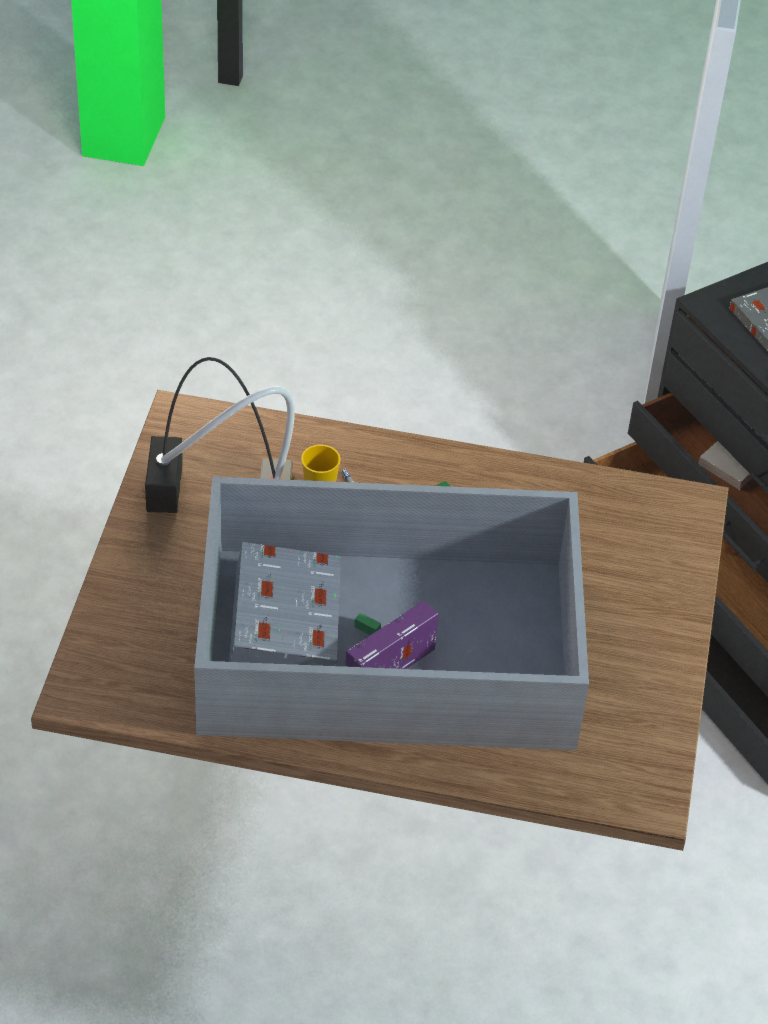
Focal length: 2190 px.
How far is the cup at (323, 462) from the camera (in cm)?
378.8
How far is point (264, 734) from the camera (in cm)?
343.9
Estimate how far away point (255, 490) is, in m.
3.592
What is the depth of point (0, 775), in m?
4.256
